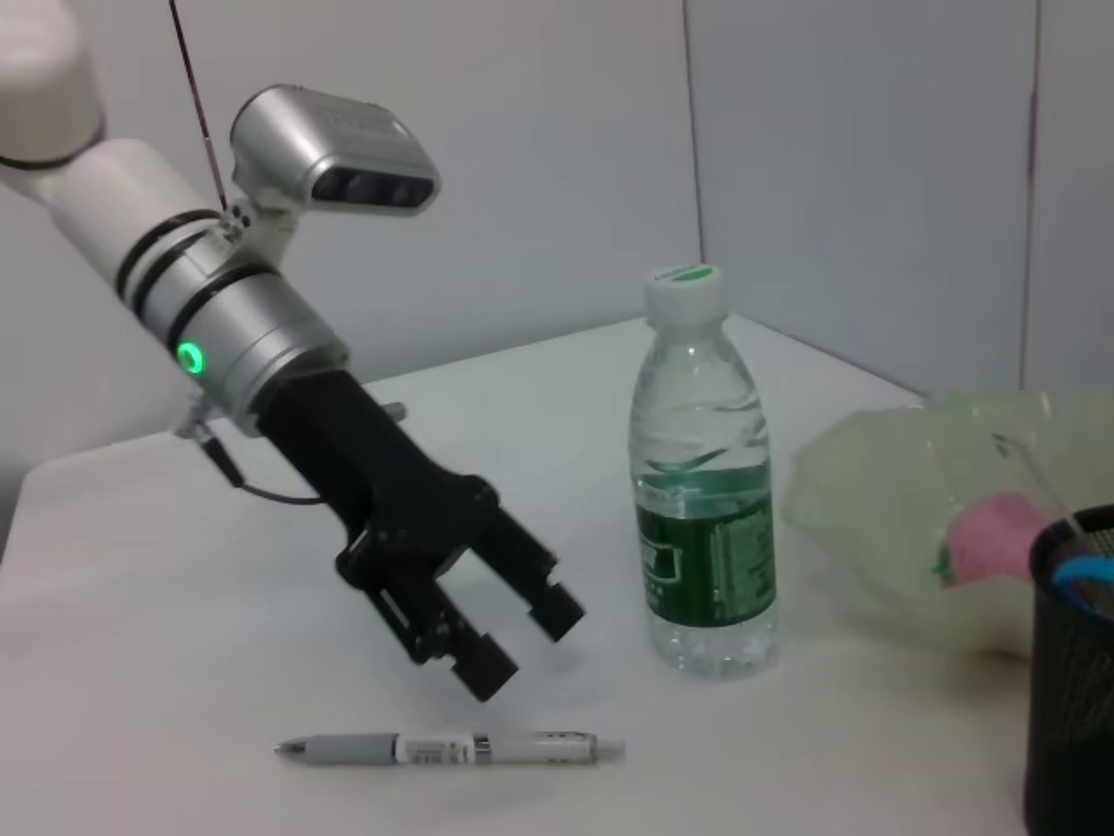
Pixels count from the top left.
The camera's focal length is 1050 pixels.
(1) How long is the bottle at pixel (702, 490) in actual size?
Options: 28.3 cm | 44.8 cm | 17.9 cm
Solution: 17.9 cm
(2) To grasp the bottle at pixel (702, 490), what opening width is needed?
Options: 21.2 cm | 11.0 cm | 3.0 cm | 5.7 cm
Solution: 5.7 cm
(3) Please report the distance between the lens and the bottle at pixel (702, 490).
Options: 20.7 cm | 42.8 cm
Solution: 42.8 cm
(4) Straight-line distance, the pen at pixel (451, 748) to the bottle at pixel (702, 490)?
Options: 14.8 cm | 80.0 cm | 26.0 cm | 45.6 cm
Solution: 14.8 cm
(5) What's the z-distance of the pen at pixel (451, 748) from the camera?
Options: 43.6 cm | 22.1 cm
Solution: 43.6 cm
